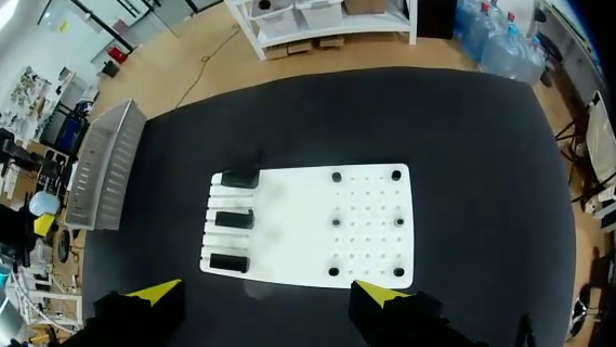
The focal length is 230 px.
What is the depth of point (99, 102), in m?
2.63
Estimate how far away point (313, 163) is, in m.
0.32
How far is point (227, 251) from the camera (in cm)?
32.2
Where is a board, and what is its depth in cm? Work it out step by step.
Pixel: (301, 236)
Edges: (305, 167), (307, 285)
Size in pixels = sqrt((307 - 305)**2 + (285 - 167)**2) = 118 px
True size ~ 15.7 cm
Depth = focal length * true size / size in pixels = 230 * 15.7 / 118 = 30.6 cm
